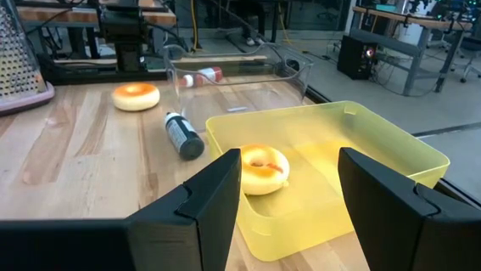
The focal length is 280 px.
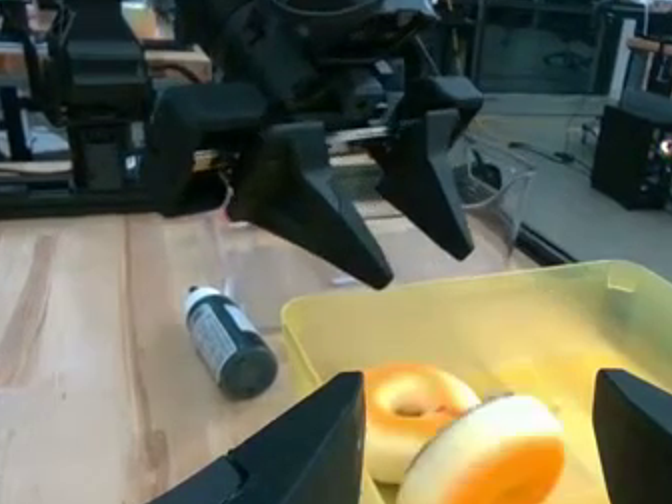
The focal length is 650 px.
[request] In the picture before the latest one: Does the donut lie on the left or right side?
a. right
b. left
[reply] b
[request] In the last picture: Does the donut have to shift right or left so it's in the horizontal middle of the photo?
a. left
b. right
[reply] a
